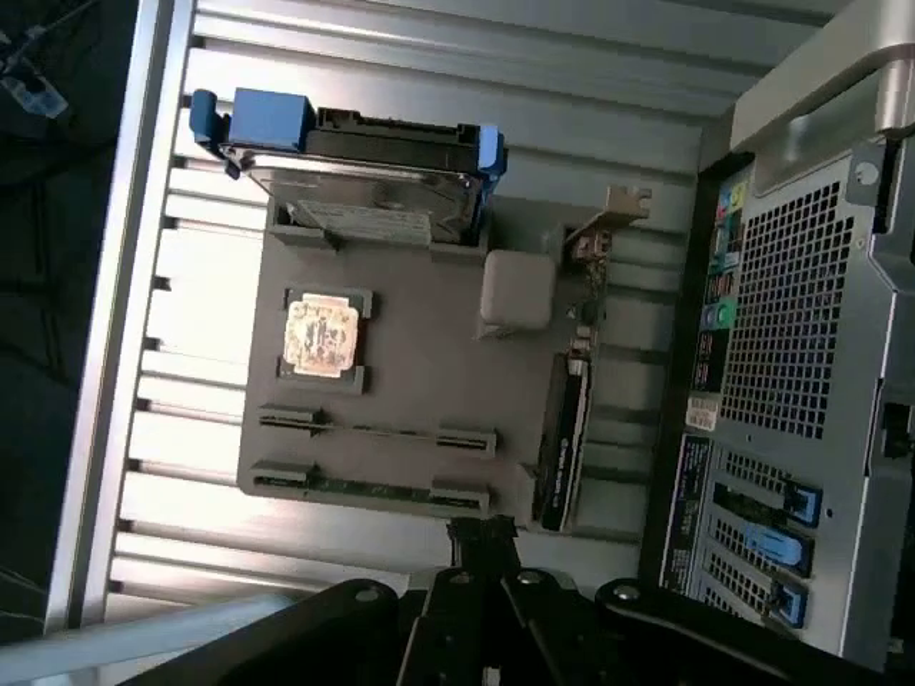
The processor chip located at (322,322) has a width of 1.7 in.
